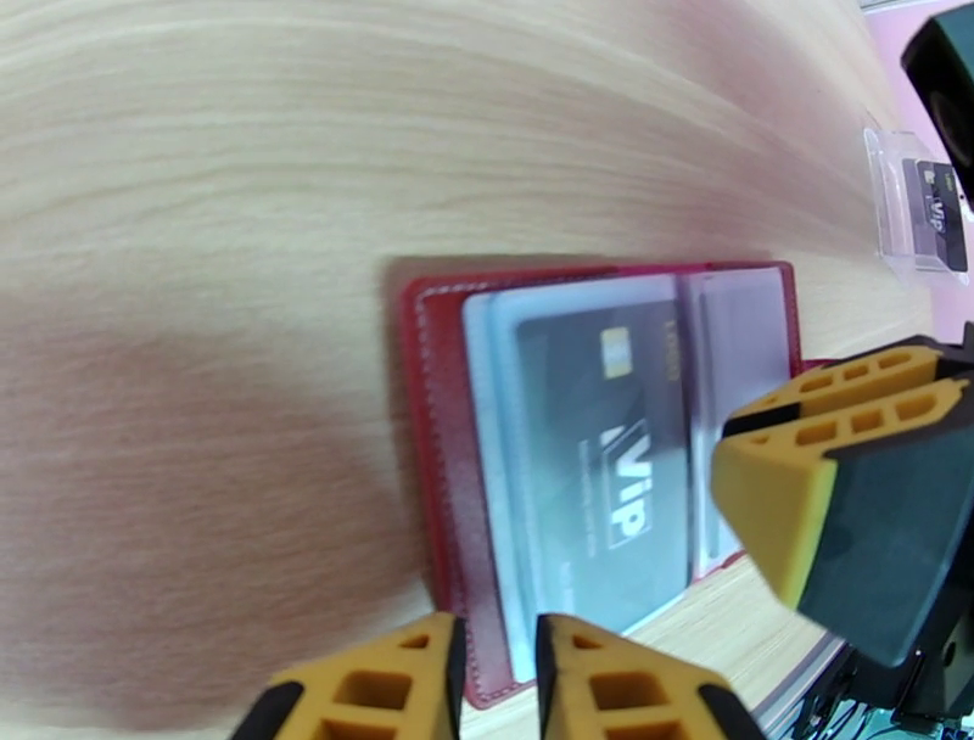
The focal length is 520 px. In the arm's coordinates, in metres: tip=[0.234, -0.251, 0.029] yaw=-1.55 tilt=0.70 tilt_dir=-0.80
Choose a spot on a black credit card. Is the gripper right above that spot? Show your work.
Black credit card: pixel (597, 474)
Where the gripper would land: (464, 601)
Error right in the picture: about 0.033 m
Error up in the picture: about 0.026 m
Picture right, in the arm's axes = (cos(yaw), sin(yaw)) = (cos(-1.55), sin(-1.55)) = (0.021, -1.000)
Picture up, in the arm's axes = (-sin(yaw), cos(yaw)) = (1.000, 0.021)
Move = error right * picture right + error up * picture up = 0.033 * (0.021, -1.000) + 0.026 * (1.000, 0.021) = (0.027, -0.032) m
Target = tip + move = (0.234, -0.251) + (0.027, -0.032) = (0.261, -0.283) m
Length of the move = sqrt(0.027^2 + (-0.032)^2) = 0.042 m
Lined up (within 0.02 m)? 0.042 >= 0.02, so no
